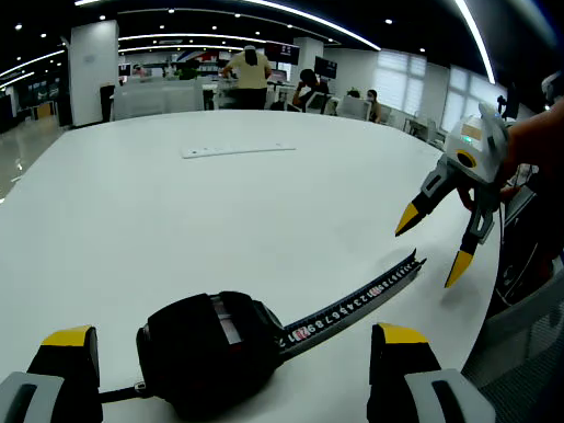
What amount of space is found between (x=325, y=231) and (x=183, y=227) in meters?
0.185

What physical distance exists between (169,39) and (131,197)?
7206mm

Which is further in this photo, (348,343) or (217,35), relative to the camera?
(217,35)

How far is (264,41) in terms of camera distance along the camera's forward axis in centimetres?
574.7

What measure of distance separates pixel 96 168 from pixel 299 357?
51.1 centimetres

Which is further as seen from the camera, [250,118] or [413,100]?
[413,100]

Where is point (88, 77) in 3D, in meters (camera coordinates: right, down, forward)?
(-3.953, -2.954, 3.023)

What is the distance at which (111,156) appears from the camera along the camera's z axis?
436mm

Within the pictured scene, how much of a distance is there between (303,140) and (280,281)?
518mm

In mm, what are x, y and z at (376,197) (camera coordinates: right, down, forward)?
(182, -26, 423)

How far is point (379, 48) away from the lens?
486.0cm

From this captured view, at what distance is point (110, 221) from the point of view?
253 mm

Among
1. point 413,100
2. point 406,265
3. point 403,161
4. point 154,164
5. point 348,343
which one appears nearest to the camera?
point 348,343

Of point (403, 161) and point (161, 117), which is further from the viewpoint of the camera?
point (161, 117)

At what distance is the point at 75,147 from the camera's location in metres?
0.483

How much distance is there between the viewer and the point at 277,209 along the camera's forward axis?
33.5 centimetres

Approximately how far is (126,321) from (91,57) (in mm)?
5805

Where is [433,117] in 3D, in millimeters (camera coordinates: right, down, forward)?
(3719, -2217, 4425)

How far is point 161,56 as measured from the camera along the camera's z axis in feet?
16.181

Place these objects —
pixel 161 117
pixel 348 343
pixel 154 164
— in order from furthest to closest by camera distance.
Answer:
pixel 161 117 → pixel 154 164 → pixel 348 343

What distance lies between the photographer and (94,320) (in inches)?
5.57

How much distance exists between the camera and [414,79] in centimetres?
451.8

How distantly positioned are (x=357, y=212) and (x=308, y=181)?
0.114 meters
